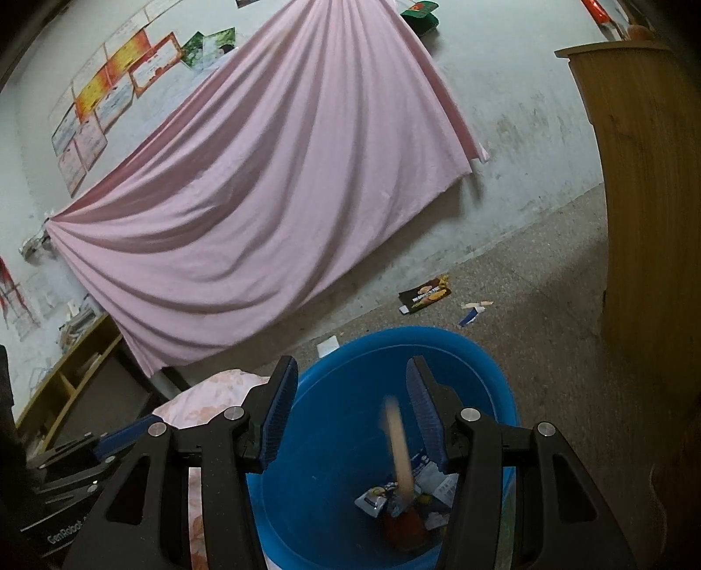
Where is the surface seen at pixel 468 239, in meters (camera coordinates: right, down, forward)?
(0.528, -0.231, 1.086)

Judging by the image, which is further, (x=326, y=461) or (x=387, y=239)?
(x=387, y=239)

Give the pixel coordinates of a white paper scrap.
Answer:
(327, 347)

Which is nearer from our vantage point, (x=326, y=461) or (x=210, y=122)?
(x=326, y=461)

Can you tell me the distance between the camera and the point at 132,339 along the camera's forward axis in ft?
3.276

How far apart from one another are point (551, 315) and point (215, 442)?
913 mm

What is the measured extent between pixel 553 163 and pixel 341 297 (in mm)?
1255

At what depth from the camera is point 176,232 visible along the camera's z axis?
0.893 m

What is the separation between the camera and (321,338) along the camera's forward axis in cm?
121.2

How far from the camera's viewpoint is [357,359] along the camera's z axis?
309 mm

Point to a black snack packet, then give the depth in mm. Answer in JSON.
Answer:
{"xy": [425, 295], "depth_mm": 1089}

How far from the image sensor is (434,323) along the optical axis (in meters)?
0.937

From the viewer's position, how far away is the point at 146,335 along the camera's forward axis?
99.4 cm

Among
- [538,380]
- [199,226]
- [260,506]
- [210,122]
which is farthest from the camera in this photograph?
[199,226]

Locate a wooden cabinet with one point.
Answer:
(649,219)

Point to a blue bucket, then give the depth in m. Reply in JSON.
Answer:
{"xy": [333, 482], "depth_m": 0.294}

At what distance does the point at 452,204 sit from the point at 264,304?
85.9 cm

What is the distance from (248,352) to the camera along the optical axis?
123.6cm

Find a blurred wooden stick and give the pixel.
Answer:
(399, 443)

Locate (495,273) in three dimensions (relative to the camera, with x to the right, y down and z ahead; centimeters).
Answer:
(59.6, -7.5, 97.0)

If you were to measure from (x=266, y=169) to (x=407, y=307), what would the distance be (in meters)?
0.763

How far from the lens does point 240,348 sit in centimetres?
121.9

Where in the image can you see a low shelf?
[66, 386]
